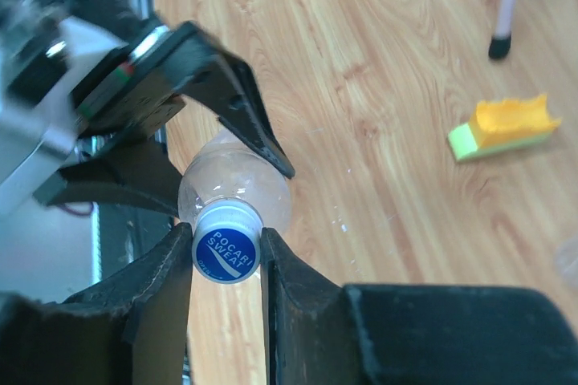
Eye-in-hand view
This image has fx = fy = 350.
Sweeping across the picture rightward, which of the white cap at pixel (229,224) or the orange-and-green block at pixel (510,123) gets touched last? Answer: the orange-and-green block
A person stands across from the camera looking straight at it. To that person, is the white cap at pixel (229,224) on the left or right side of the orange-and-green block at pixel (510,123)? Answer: right
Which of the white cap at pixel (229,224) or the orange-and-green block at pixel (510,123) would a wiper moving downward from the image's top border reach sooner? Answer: the orange-and-green block
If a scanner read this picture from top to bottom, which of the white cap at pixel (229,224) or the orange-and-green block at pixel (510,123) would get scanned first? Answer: the orange-and-green block
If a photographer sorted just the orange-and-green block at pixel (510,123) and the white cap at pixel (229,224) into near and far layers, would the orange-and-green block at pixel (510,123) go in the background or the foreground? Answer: the background
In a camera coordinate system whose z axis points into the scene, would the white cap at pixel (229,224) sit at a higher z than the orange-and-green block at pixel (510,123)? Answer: no
